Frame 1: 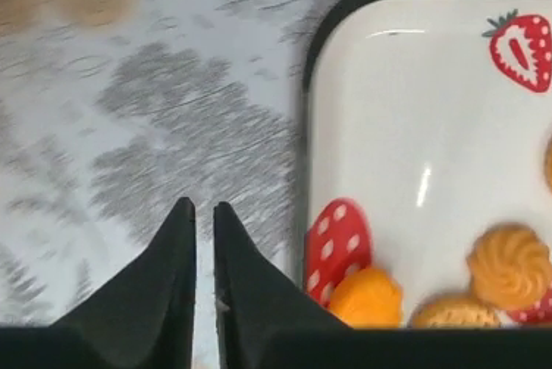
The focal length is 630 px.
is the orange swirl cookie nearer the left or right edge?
Right
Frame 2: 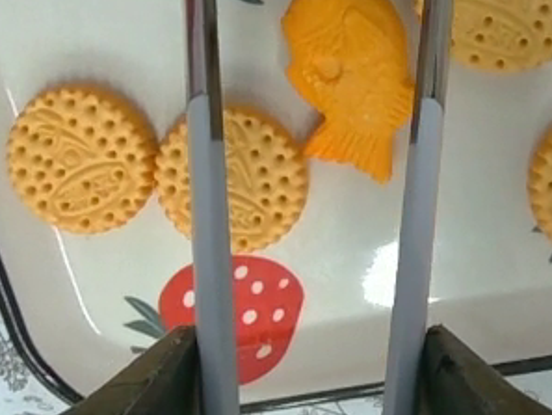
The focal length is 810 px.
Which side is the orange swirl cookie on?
Left
